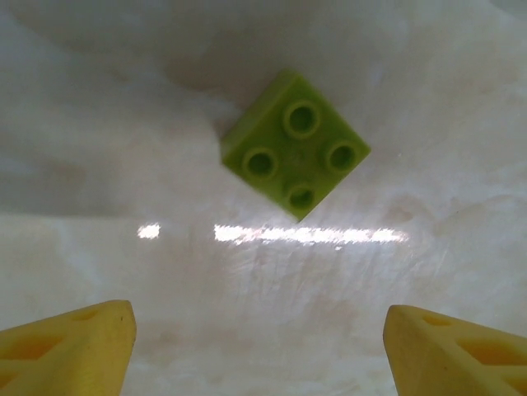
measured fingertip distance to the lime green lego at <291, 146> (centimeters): 5
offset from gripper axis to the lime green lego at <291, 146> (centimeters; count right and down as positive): (1, -5)
